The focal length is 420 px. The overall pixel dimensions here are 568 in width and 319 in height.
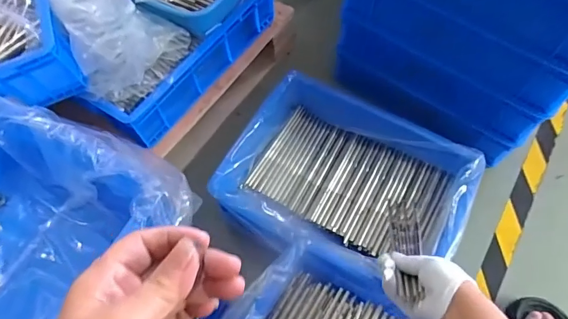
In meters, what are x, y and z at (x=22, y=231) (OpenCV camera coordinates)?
(-0.375, 0.104, 0.599)

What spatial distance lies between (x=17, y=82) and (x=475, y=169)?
0.742m

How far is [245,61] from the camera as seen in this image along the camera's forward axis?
0.865m

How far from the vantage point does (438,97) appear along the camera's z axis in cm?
77.3

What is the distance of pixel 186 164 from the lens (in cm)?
84.1

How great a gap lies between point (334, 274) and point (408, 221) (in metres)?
0.144

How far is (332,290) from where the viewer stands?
58.3 centimetres

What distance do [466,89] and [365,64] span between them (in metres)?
0.198

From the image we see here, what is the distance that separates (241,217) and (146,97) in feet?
0.853

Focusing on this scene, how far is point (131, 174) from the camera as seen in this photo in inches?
20.00

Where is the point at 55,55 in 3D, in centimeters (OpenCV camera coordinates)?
(-33.3, -15.1, 60.9)

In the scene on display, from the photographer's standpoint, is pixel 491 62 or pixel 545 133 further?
pixel 545 133

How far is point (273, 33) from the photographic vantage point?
2.964 feet

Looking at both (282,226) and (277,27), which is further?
(277,27)

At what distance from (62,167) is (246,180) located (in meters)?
0.334

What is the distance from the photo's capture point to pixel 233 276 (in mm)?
272

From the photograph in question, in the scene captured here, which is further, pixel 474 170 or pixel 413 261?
pixel 474 170

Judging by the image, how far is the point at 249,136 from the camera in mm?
777

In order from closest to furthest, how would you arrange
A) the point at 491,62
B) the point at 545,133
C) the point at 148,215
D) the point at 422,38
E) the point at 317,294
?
the point at 148,215 < the point at 317,294 < the point at 491,62 < the point at 422,38 < the point at 545,133

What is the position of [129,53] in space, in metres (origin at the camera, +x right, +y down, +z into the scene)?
(-0.248, -0.171, 0.673)

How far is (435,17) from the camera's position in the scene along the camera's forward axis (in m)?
0.689

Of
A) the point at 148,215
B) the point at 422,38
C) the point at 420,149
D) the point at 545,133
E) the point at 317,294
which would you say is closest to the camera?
the point at 148,215

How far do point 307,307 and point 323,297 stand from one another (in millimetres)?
26
